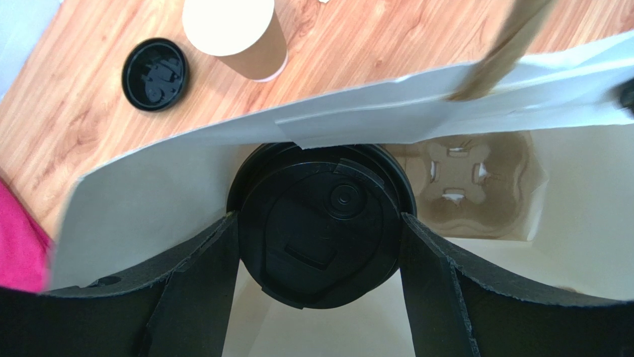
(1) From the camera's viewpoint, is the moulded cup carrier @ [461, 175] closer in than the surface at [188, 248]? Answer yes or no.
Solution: No
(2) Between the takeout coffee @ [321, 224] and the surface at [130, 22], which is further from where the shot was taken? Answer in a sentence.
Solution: Between the surface at [130, 22] and the takeout coffee @ [321, 224], the one lying at greater depth is the surface at [130, 22].
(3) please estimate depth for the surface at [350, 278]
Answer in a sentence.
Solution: Relative to the camera, the surface at [350, 278] sits at a depth of 145 mm.
